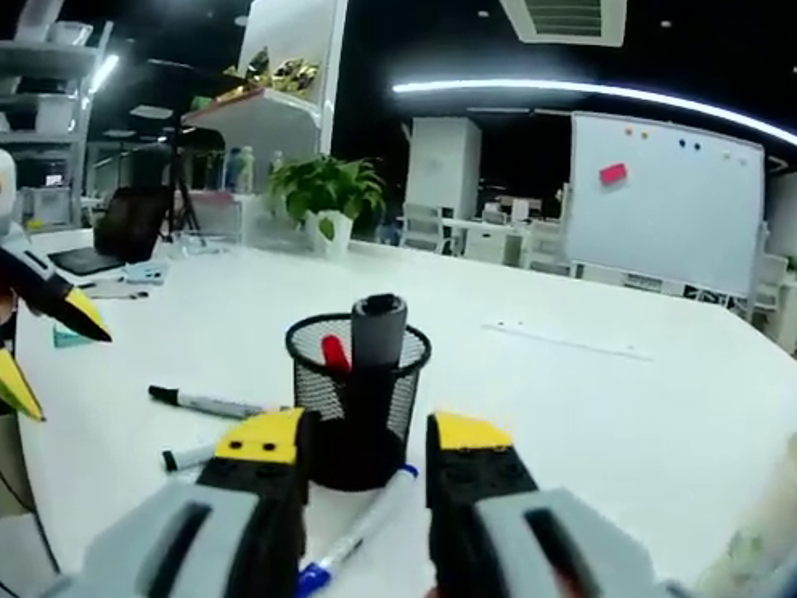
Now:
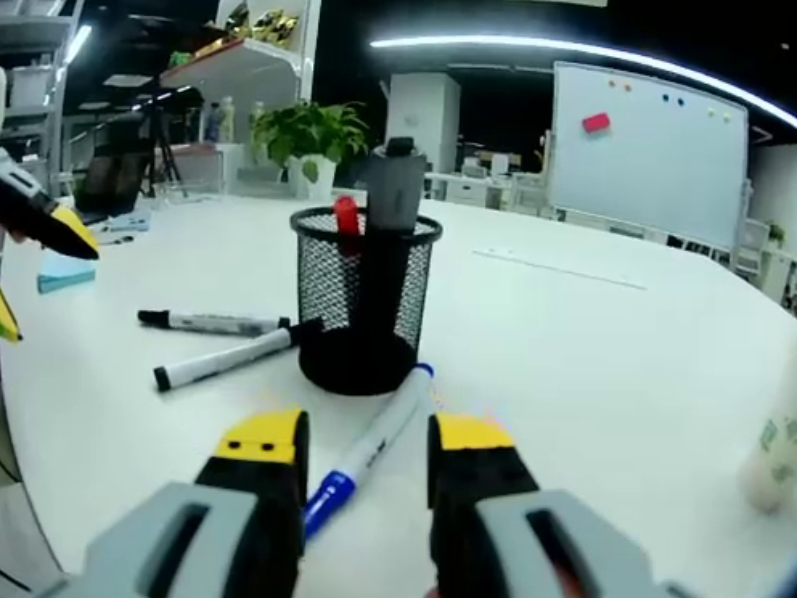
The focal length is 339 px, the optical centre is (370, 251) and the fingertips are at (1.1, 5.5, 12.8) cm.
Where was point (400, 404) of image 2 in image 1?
[383, 504]
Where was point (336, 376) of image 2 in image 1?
[328, 471]
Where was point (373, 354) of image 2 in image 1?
[363, 450]
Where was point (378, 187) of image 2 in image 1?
[359, 338]
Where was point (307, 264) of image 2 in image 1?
[302, 382]
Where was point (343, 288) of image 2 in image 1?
[336, 398]
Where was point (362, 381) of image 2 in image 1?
[351, 475]
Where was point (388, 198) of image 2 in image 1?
[369, 347]
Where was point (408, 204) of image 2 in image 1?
[392, 346]
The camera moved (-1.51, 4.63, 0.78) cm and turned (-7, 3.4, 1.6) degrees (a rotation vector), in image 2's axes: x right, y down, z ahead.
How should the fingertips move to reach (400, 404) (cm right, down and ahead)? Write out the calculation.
In image 1: (383, 504)
Lens distortion: too large to triangulate
Depth by eye ≈ 16.5 cm
Right of the camera ≈ 1.6 cm
Down from the camera ≈ 8.1 cm
From the fingertips = (right, down, depth) - fingertips = (1.6, 8.1, 16.5) - (1.1, 5.5, 12.8) = (0.5, 2.6, 3.7) cm
Would the fingertips close on that exact spot? no
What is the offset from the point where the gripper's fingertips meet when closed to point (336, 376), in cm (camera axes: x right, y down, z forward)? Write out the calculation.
In image 1: (328, 471)
Lens distortion: too large to triangulate
Depth by eye ≈ 18.5 cm
Right of the camera ≈ -2.0 cm
Down from the camera ≈ 7.3 cm
From the fingertips = (right, down, depth) - fingertips = (-2.0, 7.3, 18.5) - (1.1, 5.5, 12.8) = (-3.1, 1.8, 5.7) cm
Would the fingertips close on that exact spot? no
